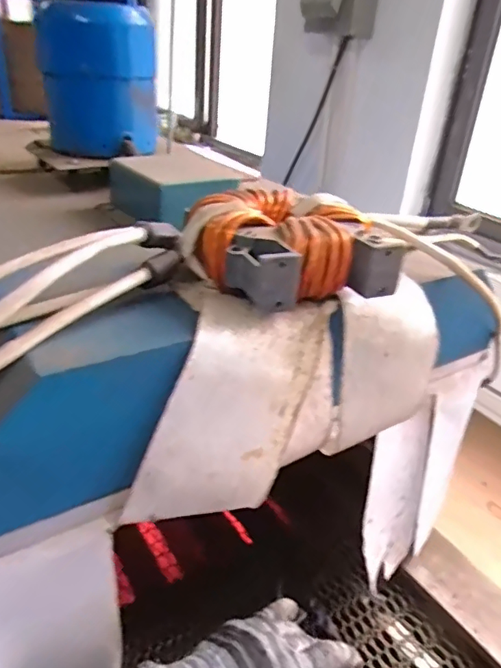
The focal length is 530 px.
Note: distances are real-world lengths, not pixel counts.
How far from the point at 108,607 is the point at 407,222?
0.370 metres

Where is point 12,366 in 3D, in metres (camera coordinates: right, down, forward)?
(-0.118, 0.016, 0.263)

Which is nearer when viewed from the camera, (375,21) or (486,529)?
(486,529)

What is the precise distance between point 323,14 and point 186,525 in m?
1.254

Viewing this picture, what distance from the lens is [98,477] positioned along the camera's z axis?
0.298 metres

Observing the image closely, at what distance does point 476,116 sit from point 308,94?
0.472m

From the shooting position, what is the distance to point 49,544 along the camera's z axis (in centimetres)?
29.3

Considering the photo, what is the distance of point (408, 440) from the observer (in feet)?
1.536

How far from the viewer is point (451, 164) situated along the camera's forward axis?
1.261m

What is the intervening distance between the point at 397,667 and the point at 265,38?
2.697 m

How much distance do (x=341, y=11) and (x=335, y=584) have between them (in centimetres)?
129.8

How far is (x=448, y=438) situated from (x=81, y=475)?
36.4 cm

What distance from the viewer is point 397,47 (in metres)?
1.377

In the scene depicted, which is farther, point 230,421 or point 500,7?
point 500,7

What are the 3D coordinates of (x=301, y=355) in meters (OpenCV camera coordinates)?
(0.031, 0.013, 0.319)

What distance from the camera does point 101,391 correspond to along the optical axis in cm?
27.4

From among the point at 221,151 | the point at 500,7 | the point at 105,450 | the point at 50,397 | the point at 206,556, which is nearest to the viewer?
the point at 50,397

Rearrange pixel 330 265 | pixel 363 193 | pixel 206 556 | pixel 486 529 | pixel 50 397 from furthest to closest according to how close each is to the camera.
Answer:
pixel 363 193 → pixel 486 529 → pixel 206 556 → pixel 330 265 → pixel 50 397

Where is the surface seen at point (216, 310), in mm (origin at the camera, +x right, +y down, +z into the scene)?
(-20, -14, 310)

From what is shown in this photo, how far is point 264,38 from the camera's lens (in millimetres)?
2536

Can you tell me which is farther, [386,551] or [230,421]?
[386,551]

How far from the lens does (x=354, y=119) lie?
4.855 ft

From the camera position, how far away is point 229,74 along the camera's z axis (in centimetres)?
258.2
